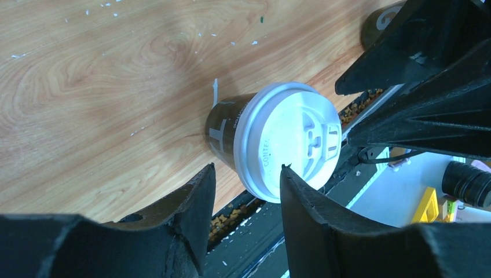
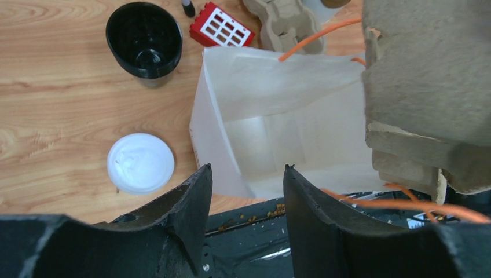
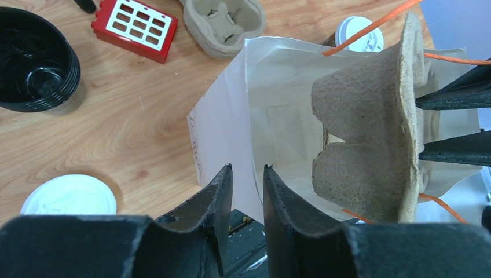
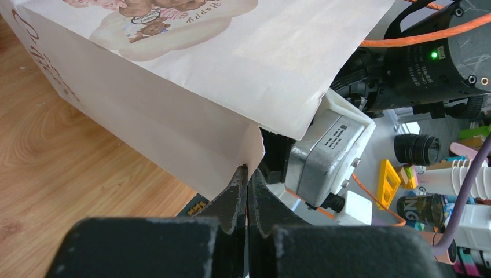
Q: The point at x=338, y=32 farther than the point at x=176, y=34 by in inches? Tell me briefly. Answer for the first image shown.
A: 4.5 inches.
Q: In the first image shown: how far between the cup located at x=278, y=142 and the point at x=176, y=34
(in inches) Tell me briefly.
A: 5.3 inches or so.
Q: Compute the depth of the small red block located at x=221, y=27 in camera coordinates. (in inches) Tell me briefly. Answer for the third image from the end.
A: Roughly 17.1 inches.
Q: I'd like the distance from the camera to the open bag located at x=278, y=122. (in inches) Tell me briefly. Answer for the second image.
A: It's 17.3 inches away.
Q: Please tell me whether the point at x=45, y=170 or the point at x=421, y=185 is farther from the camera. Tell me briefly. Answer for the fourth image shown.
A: The point at x=421, y=185 is farther.
